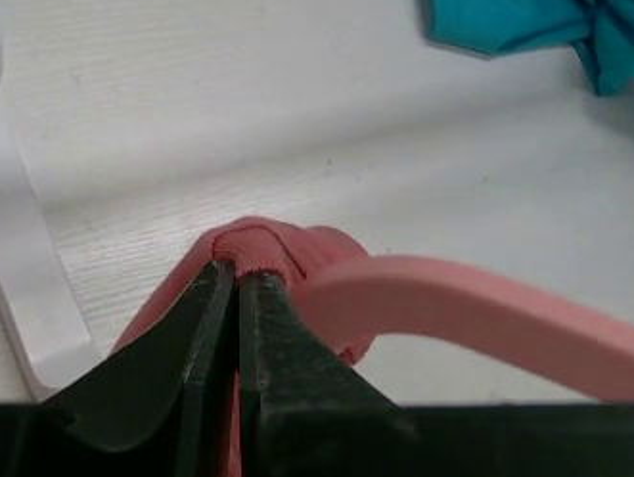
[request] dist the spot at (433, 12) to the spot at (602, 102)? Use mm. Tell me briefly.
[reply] Somewhere around 140mm.
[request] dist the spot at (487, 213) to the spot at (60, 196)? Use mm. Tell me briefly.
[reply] Somewhere around 245mm.
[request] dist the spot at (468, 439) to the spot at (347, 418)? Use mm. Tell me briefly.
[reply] Somewhere around 5mm.
